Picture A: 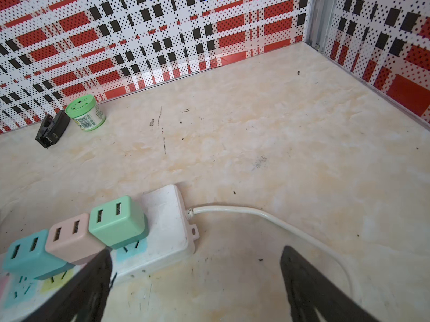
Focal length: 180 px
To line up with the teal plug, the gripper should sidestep left.
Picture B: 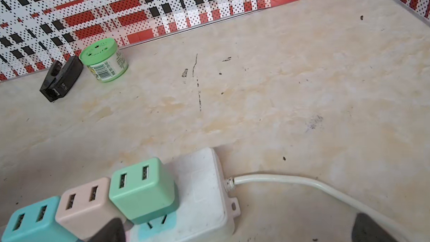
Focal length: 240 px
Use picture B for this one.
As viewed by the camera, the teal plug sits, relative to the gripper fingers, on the left.
